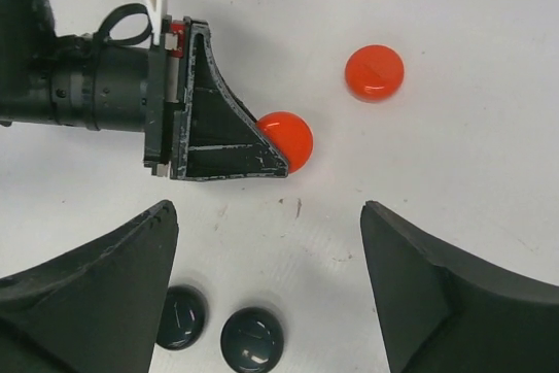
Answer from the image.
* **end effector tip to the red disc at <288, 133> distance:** 6 in
